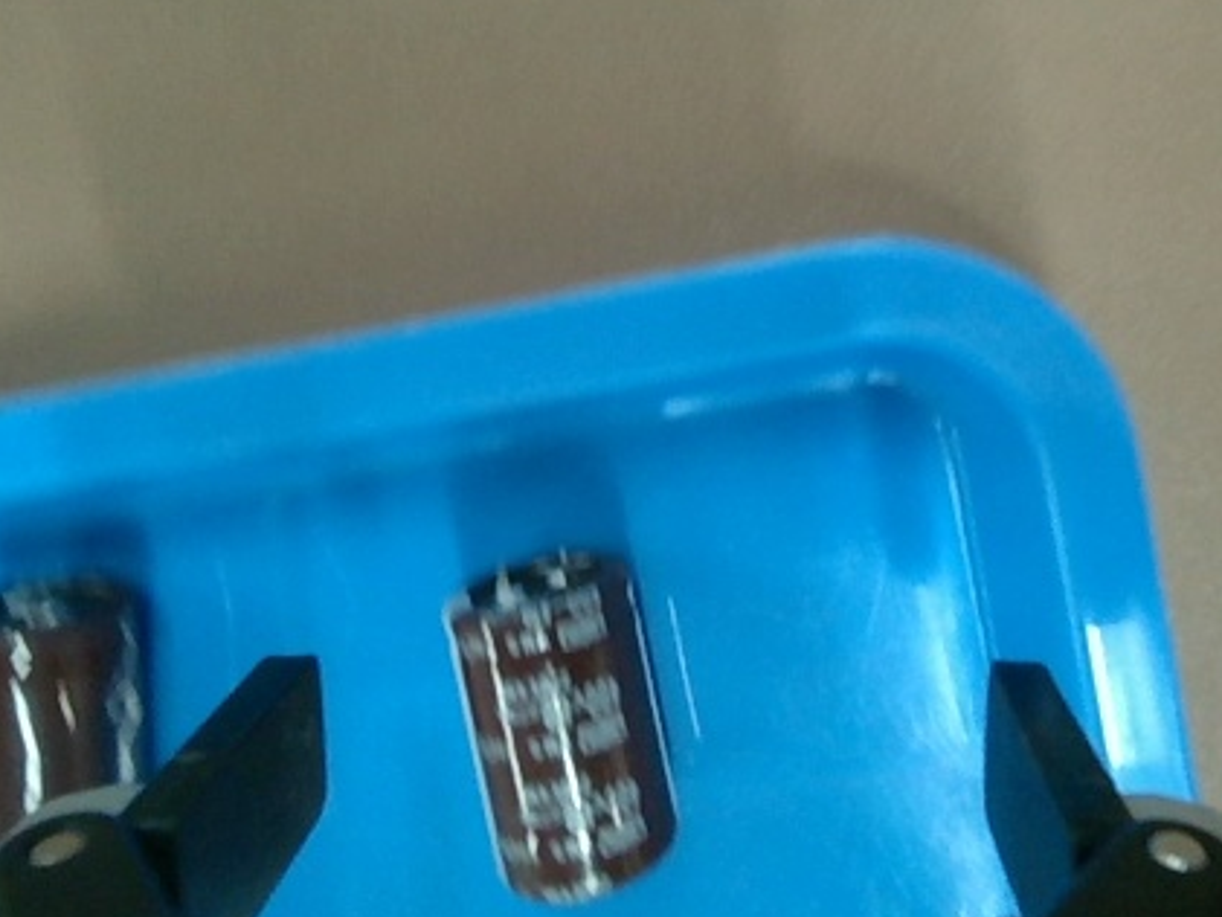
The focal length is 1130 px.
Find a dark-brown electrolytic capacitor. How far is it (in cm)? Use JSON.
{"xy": [561, 729], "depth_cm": 16.3}
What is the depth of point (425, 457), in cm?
19.2
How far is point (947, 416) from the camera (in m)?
0.180
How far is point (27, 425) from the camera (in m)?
0.165
